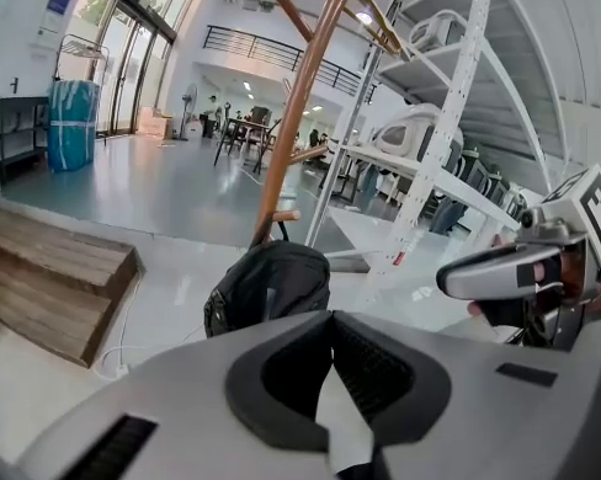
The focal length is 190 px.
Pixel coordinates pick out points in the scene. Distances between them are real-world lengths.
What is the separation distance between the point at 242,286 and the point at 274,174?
201 mm

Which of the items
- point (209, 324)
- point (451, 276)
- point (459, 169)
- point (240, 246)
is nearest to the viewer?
point (451, 276)

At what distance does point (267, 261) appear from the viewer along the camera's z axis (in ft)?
1.174

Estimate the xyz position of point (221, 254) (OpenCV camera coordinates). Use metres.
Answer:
(-0.495, 0.092, 1.132)

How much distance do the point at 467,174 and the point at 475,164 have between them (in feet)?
0.216

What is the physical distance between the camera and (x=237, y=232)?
127.6 centimetres

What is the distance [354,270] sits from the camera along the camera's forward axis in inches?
55.91

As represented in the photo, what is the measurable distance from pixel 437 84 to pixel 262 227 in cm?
95.5

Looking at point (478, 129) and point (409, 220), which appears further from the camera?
point (478, 129)

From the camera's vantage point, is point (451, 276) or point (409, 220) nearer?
point (451, 276)

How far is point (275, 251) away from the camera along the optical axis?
36.3 cm

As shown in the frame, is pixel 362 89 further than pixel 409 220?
Yes

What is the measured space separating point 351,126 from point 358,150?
0.219m

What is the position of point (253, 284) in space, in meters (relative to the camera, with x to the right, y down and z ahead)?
(-0.086, 0.082, 0.335)

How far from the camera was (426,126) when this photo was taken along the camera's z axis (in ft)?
1.562

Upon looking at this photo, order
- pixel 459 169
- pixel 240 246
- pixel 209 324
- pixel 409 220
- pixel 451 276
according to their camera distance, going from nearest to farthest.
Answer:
pixel 451 276 < pixel 209 324 < pixel 409 220 < pixel 459 169 < pixel 240 246

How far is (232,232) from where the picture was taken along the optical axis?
125.9 centimetres

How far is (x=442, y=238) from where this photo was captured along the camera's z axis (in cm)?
133.1

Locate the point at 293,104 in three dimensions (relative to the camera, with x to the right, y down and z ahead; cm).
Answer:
(-1.6, -22.0, 25.5)

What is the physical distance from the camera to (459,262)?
0.131 meters

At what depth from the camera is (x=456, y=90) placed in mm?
269

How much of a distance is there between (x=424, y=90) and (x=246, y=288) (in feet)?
3.680

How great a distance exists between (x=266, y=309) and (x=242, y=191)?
181.6 centimetres
